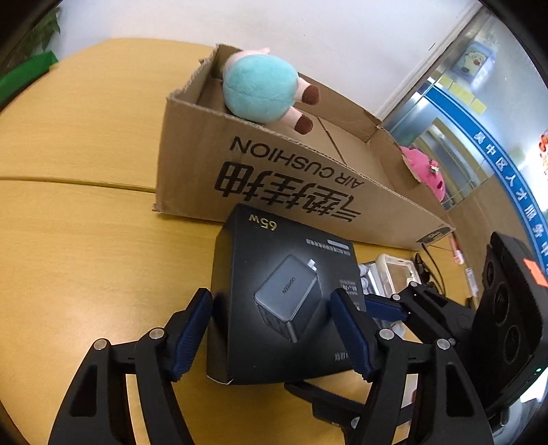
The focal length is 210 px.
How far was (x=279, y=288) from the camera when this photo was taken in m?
0.101

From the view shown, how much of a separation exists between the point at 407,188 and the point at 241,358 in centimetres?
45.0

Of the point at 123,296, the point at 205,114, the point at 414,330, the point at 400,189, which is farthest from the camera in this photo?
the point at 400,189

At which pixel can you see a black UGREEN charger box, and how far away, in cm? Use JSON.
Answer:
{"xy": [274, 297], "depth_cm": 9.7}

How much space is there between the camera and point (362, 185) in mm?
138

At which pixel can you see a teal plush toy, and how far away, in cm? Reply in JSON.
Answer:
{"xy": [263, 89], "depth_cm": 19.4}

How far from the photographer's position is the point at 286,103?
0.701 ft

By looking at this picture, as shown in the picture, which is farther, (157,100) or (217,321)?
(157,100)

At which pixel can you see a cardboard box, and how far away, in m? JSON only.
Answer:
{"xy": [291, 178], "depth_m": 0.126}

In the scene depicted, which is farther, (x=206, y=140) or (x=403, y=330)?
(x=403, y=330)

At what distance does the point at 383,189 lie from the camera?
0.144 meters

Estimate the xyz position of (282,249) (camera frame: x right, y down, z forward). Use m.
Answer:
(0.007, 0.008, 0.119)

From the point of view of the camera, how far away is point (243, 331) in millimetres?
87

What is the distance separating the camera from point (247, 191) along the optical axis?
0.131 m

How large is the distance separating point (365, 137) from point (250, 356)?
566 mm

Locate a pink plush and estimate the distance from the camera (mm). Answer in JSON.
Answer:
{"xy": [425, 170], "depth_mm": 473}

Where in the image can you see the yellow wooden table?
(85, 239)

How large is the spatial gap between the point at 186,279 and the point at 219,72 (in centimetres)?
37.9

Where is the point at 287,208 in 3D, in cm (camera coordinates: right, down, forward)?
(1.2, -2.0, 15.3)

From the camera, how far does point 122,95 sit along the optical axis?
0.619 feet

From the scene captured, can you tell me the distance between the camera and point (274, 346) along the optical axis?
0.090 m

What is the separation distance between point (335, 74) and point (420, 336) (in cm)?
98.7
